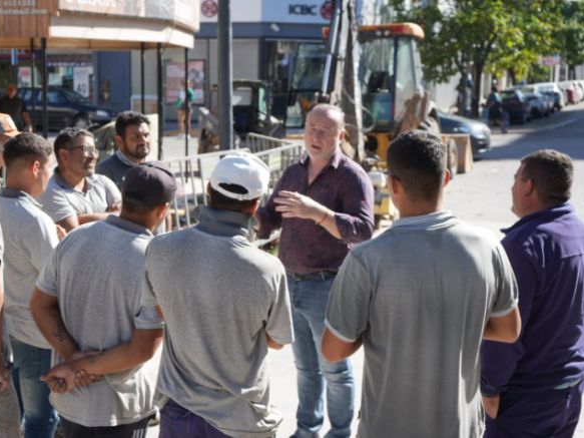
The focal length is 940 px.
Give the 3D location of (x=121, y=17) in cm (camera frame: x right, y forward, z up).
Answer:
(-223, 1229, 264)

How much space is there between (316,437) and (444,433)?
6.73ft

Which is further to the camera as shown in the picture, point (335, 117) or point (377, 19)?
point (377, 19)

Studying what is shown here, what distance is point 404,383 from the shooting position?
3191mm

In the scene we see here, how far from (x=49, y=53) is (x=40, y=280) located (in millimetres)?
36993

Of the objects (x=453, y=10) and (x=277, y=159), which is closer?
(x=277, y=159)

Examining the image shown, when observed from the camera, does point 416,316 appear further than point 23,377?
No

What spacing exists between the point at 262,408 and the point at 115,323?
0.64 m

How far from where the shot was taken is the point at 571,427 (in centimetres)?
395

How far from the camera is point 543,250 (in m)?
3.75

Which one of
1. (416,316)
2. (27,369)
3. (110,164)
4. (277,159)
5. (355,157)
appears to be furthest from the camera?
(355,157)

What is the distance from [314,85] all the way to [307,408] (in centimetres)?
1857

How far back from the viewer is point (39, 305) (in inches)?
142

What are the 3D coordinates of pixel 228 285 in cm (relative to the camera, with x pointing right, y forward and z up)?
(-22, 335, -24)

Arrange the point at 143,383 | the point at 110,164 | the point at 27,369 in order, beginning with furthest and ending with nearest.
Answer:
the point at 110,164 → the point at 27,369 → the point at 143,383

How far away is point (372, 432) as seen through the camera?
328 centimetres

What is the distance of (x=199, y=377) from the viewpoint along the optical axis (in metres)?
3.44

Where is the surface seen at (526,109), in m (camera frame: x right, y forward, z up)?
(10.50, 42.72, 4.90)

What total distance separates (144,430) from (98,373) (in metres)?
0.40

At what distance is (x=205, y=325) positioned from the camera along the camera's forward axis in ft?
11.2

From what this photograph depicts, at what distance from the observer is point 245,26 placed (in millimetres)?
36958

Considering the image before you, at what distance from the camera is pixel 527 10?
3675cm

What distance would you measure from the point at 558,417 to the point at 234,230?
1.56 meters
